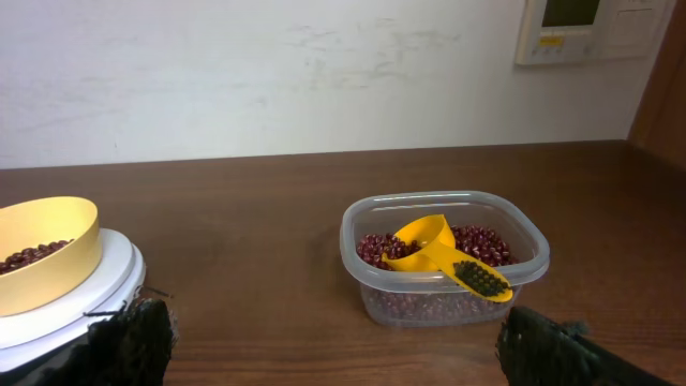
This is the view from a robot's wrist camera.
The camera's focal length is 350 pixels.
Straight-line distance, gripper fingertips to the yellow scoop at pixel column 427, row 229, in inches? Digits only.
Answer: 9.9
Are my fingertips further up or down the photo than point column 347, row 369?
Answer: Up.
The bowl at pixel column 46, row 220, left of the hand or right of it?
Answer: left
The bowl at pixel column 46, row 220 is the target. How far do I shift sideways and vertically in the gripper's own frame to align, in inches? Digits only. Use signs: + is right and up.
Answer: (-11.3, -3.6)
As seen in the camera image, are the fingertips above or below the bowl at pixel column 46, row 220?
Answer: Below.
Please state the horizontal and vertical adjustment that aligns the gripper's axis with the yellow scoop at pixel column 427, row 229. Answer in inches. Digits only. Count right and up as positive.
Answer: (3.2, -3.9)
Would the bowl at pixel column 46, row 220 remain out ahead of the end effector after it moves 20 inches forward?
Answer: No.
